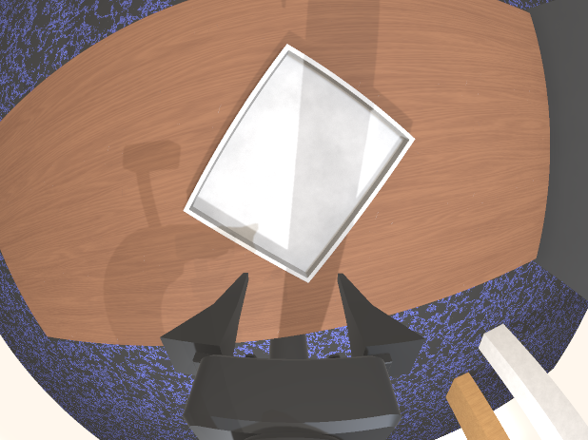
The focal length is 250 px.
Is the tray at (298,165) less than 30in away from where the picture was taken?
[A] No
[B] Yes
[B] Yes
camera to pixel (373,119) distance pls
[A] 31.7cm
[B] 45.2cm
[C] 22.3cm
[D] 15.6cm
[A] 31.7cm
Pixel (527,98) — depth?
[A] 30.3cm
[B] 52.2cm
[A] 30.3cm
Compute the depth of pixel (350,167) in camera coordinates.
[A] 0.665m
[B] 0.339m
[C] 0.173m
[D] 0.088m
[B] 0.339m
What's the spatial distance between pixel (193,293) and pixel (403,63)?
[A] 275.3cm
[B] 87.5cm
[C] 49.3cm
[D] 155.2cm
[C] 49.3cm
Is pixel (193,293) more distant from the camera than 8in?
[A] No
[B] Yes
[B] Yes
